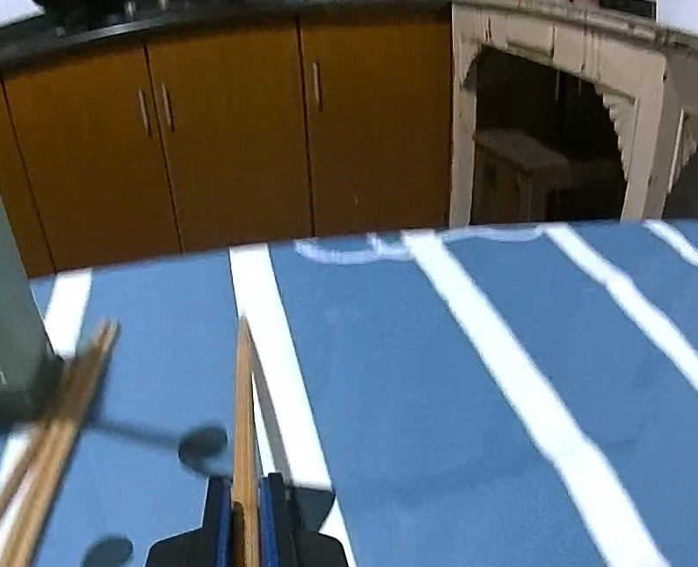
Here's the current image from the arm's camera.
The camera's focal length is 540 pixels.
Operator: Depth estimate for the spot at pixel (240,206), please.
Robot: 146.3 centimeters
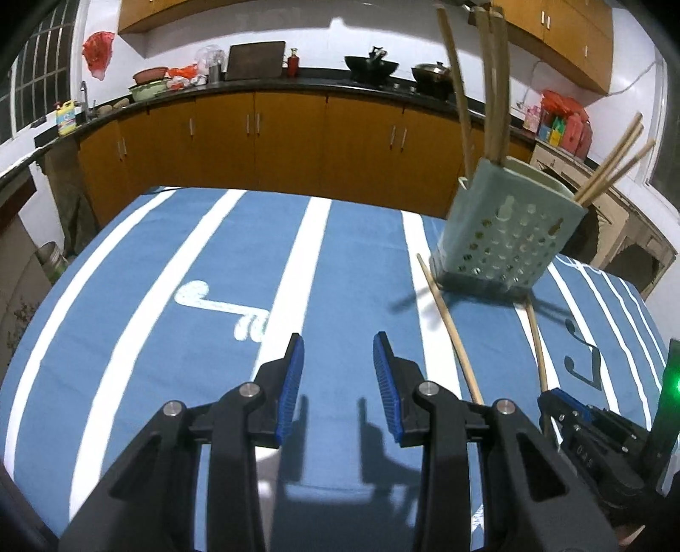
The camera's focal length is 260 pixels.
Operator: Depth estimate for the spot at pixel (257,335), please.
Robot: 19.9 centimeters
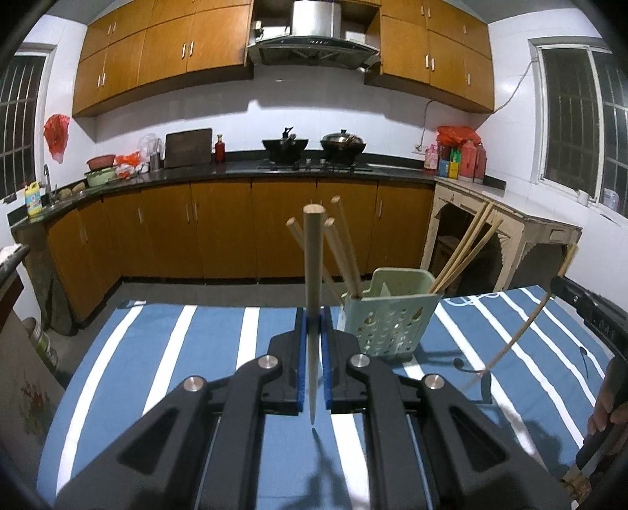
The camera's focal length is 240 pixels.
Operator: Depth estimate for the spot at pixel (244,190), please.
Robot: 132.6 centimeters
